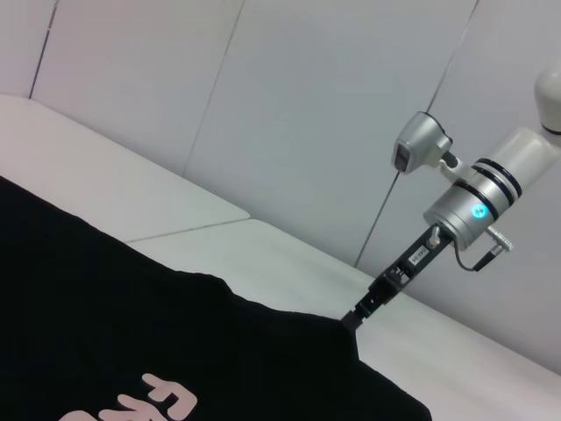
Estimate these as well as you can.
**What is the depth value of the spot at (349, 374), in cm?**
Estimated at 51.0 cm.

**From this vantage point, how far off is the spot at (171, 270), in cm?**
Roughly 57.9 cm.

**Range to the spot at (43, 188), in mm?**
The spot at (43, 188) sits about 678 mm away.

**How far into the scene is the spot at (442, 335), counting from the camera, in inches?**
I'd say 28.9 in.

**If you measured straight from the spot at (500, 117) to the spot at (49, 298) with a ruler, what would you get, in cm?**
It comes to 65.9 cm.

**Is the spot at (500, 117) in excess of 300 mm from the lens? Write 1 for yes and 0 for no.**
1

